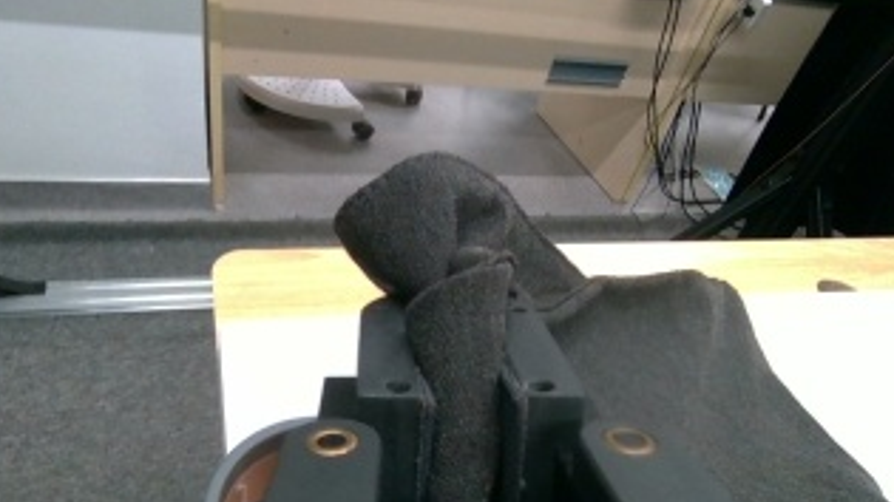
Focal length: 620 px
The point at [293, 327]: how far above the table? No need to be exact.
0mm.
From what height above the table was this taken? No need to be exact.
254mm.
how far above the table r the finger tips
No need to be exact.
181mm.
